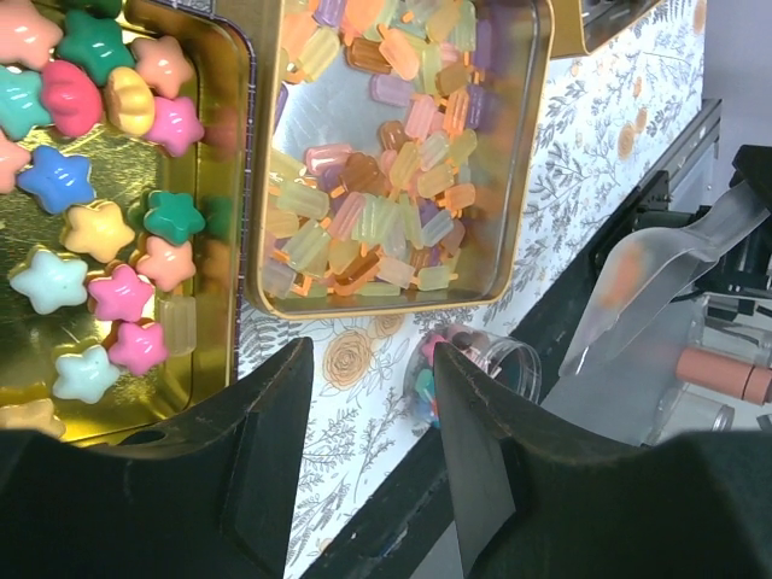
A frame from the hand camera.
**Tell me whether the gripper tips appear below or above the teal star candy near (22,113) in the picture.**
below

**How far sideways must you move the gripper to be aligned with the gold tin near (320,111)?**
left by 1 inch

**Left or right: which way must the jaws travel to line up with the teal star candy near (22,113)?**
left

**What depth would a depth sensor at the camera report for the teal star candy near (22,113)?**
6 inches

